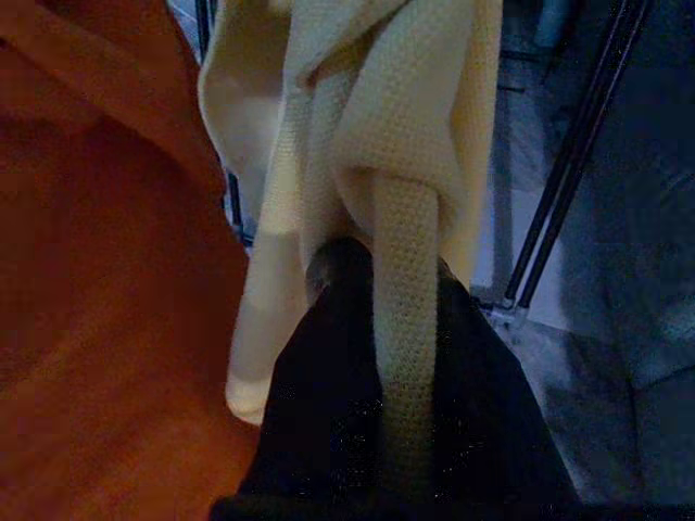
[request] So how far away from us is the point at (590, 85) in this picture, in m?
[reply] 0.512
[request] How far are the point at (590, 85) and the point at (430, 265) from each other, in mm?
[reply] 566
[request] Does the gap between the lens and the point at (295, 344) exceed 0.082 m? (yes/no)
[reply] no
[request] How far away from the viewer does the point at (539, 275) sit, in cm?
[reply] 66.1
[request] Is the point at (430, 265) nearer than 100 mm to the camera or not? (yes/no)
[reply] yes
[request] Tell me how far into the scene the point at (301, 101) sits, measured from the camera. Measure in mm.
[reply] 83
